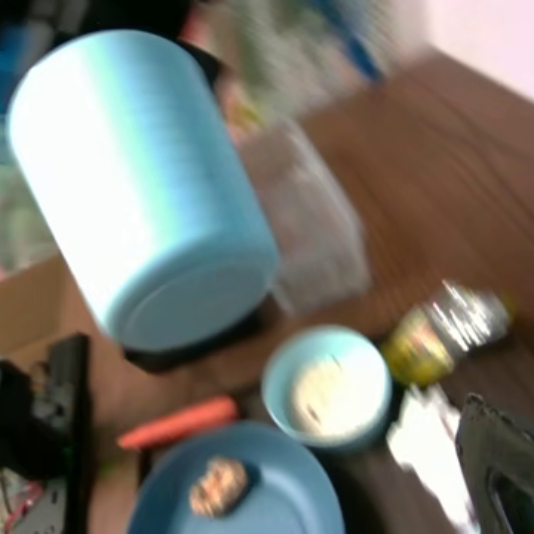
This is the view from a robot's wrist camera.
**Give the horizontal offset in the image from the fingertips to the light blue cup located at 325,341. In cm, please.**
About 11.4 cm to the right.

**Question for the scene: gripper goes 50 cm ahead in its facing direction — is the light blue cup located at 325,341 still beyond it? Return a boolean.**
false

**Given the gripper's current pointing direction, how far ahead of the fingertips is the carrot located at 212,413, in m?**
Roughly 0.329 m.

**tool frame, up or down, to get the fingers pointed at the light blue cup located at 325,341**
The gripper should go down.

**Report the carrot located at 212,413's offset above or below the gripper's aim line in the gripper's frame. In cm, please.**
Move the gripper 28.5 cm down.

